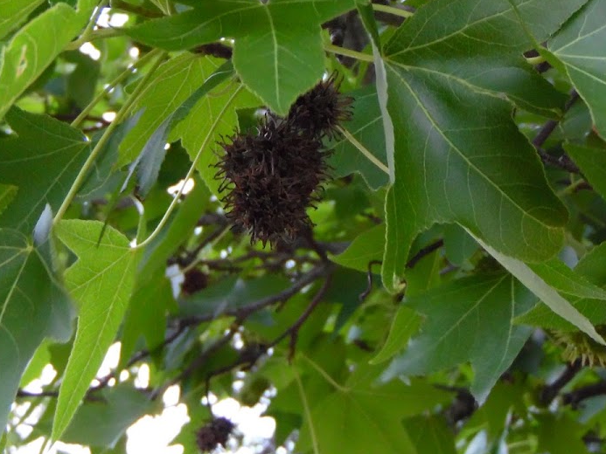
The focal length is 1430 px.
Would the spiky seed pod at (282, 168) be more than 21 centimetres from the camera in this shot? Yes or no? yes
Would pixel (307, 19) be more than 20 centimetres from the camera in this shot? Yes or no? yes
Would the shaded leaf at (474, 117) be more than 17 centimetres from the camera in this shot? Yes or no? yes
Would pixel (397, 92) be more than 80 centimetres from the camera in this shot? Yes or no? no
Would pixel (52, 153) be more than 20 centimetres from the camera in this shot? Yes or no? yes
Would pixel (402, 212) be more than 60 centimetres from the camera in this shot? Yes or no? no
